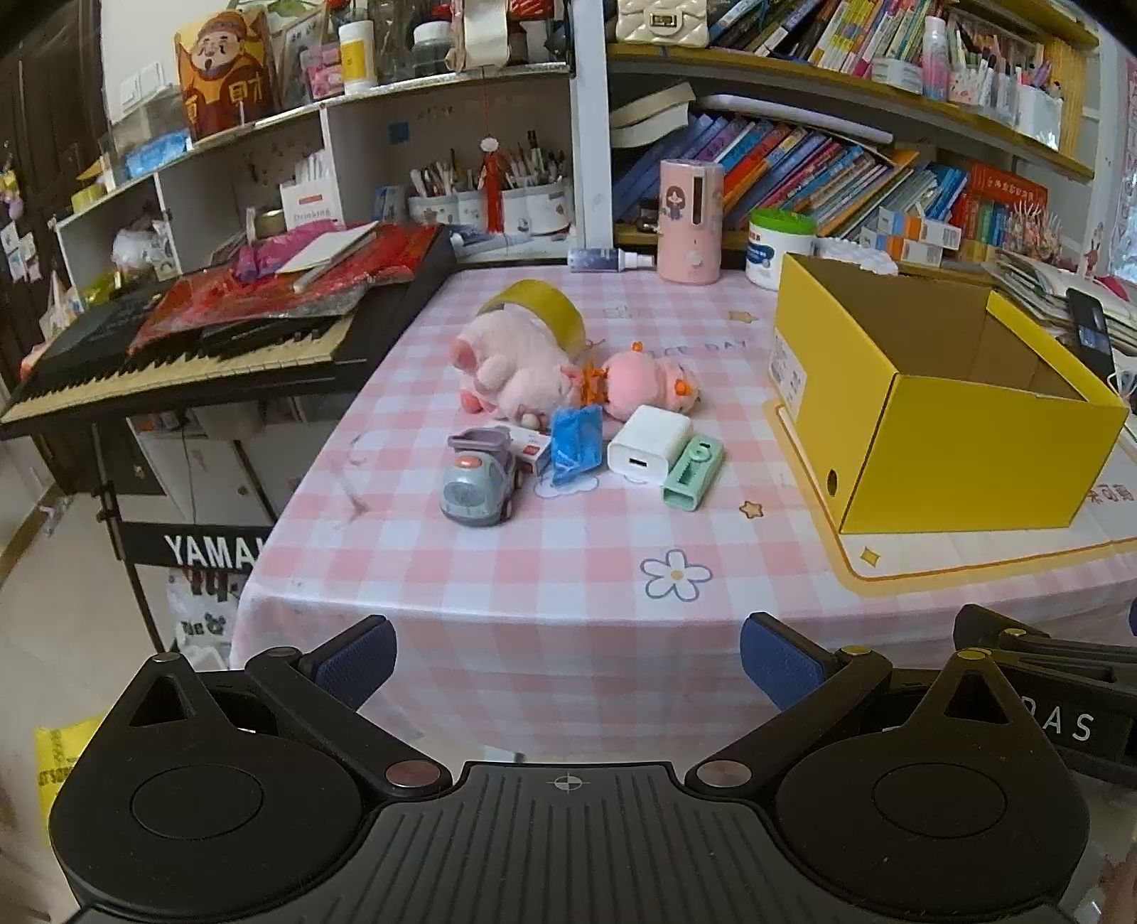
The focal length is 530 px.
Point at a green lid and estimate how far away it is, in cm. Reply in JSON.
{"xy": [787, 222], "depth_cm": 58.2}
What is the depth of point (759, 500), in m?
0.340
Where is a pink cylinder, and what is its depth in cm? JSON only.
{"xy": [688, 258], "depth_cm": 62.7}
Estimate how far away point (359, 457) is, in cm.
39.2
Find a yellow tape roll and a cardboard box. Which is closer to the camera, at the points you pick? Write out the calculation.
Yellow tape roll: pixel (539, 296), depth ≈ 40.8 cm
Cardboard box: pixel (937, 412), depth ≈ 24.6 cm
Depths: 24.6 < 40.8
Closer to the camera: cardboard box
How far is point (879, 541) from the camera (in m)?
0.305
